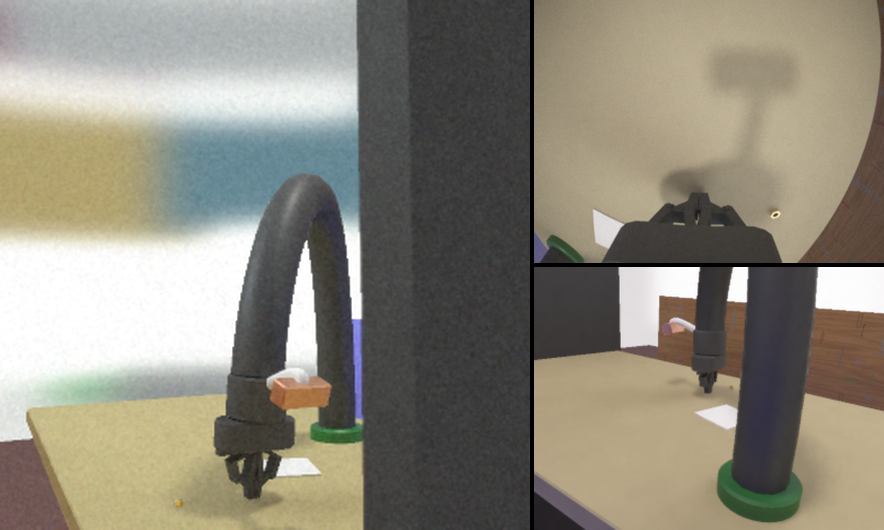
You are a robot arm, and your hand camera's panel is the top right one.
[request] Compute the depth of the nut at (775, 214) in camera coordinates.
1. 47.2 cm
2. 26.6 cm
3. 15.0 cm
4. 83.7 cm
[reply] 3.
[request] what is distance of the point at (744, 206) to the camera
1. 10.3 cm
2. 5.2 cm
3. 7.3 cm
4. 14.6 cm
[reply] 4.
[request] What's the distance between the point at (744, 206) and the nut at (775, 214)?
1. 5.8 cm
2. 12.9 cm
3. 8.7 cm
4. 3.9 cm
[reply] 4.
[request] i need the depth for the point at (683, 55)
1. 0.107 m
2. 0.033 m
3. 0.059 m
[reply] 1.
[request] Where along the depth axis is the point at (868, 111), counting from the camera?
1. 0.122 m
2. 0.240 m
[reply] 1.
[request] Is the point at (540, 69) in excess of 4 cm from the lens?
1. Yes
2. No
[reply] 1.
